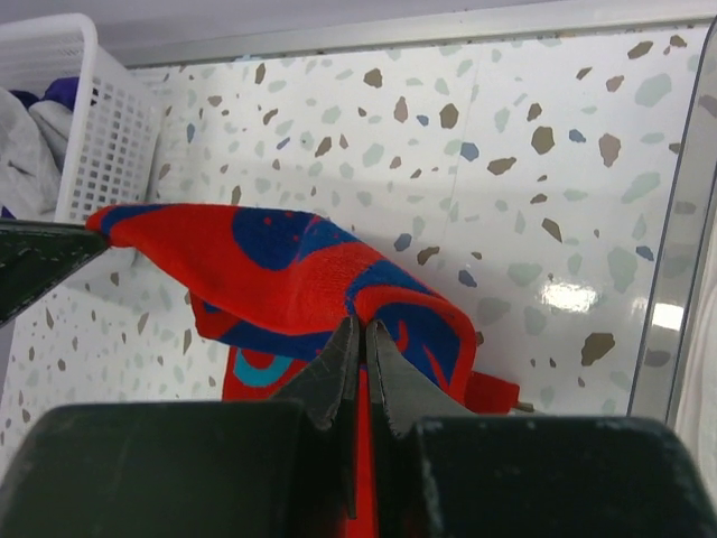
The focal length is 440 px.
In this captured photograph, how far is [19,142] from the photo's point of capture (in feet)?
1.579

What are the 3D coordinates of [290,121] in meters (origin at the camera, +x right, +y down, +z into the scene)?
(-0.069, -0.139, 0.396)

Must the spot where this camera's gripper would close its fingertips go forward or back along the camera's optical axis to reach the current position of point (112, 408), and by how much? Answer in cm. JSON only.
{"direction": "back", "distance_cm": 11.5}

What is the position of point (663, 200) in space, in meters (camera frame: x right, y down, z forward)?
(0.175, -0.045, 0.258)

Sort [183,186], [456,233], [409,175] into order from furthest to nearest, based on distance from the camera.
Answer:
[183,186] > [409,175] > [456,233]

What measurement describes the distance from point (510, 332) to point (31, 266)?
0.290 metres

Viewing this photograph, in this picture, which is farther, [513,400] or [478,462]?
[513,400]

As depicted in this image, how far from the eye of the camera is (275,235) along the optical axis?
260mm

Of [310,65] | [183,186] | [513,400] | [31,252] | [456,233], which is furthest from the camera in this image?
[183,186]

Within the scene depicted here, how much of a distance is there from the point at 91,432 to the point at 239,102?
0.449m

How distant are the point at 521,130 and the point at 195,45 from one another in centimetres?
36.2

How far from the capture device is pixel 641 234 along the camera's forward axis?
0.262m

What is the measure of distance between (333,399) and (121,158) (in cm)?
45.1

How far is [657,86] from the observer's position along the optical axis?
26.3 centimetres

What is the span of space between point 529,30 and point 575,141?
87 mm

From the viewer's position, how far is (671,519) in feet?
0.094

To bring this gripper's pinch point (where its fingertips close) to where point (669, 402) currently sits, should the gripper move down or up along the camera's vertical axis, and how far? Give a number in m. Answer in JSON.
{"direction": "down", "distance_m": 0.055}

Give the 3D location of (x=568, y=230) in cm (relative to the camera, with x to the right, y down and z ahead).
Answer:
(12.9, -2.9, 28.1)

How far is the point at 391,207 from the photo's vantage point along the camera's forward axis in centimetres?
34.3

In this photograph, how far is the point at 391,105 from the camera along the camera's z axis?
0.348 metres

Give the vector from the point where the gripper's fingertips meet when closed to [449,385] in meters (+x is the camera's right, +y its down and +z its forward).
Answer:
(0.041, 0.035, 0.063)

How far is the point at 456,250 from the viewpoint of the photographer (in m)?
0.316

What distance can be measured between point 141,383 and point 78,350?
0.127m

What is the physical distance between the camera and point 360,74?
0.365m

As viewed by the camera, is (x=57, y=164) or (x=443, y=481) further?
(x=57, y=164)

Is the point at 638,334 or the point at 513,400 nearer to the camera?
the point at 638,334

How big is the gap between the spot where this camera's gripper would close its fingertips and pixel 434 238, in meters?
0.188
